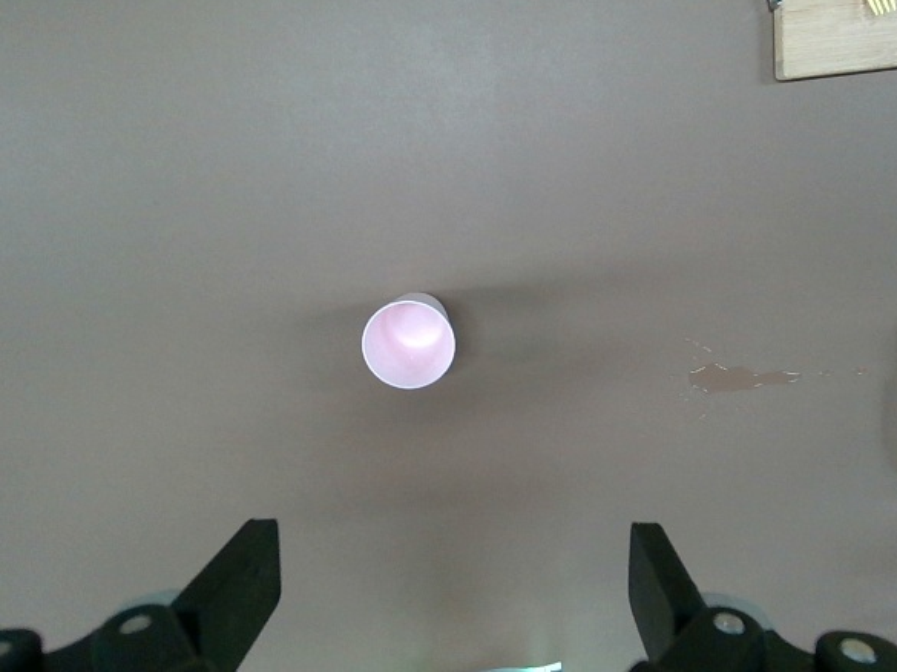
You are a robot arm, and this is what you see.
1. Please say whether the pink cup lies to the right of the robot's hand.
No.
2. Along the approach direction, how far must the gripper still advance to reach the pink cup, in inches?
15.7
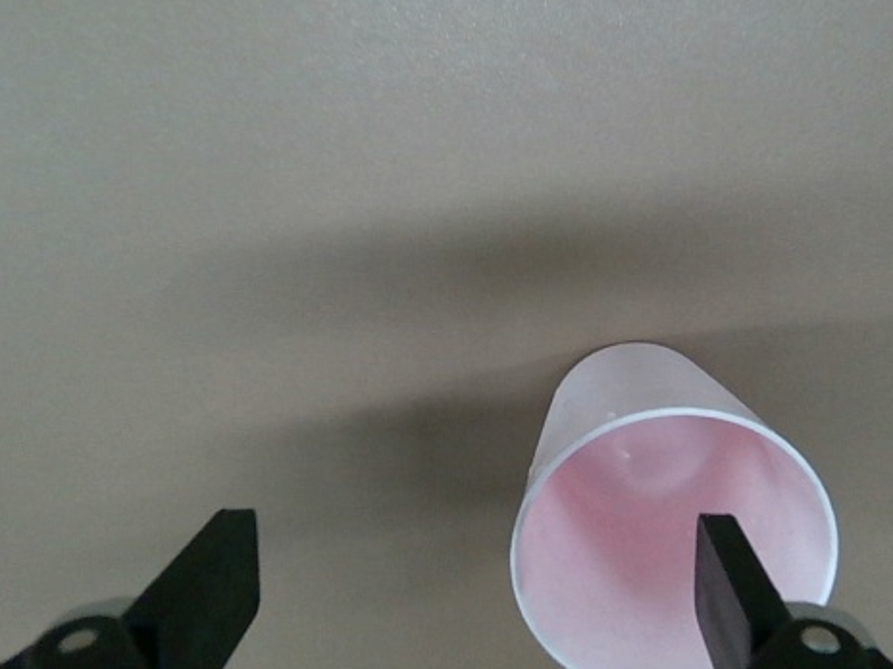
3. Please say whether the pink cup lies to the right of the robot's hand.
Yes.
4. Along the approach direction, how far must the gripper still advance to reach the pink cup, in inches?
3.4
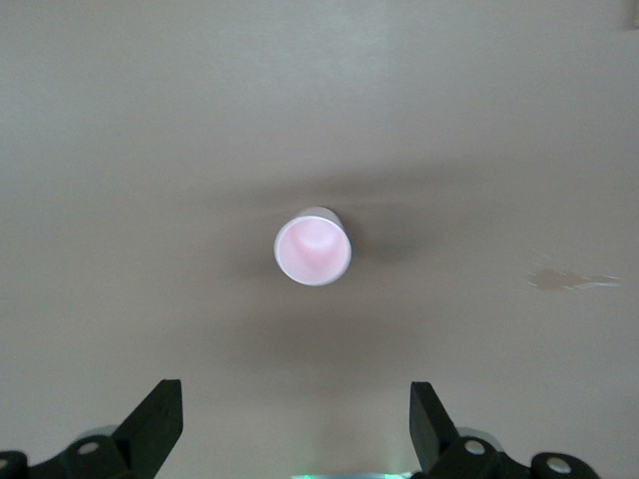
5. Along the approach direction, how far must the gripper still advance to reach the pink cup, in inches?
12.0
